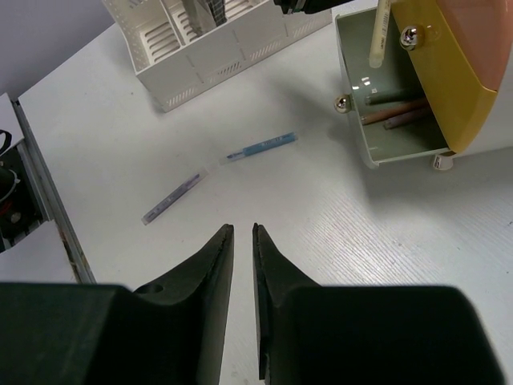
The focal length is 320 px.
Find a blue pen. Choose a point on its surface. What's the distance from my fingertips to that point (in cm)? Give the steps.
Where the fingertips would meet: at (243, 232), depth ~ 14.9 cm
Blue pen: at (291, 136), depth ~ 44.4 cm
Ahead = object depth - fingertip depth = 44.4 - 14.9 = 29.5 cm
Right of the fingertips ~ 5.5 cm
Down from the fingertips ~ -10.2 cm
Distance = sqrt(ahead**2 + right**2 + down**2) = sqrt(29.5**2 + 5.5**2 + (-10.2)**2) = 31.7 cm
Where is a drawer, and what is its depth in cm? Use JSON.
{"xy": [418, 139], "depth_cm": 37.3}
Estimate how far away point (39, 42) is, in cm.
70.2
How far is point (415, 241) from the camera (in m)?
0.348
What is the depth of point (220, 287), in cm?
10.2
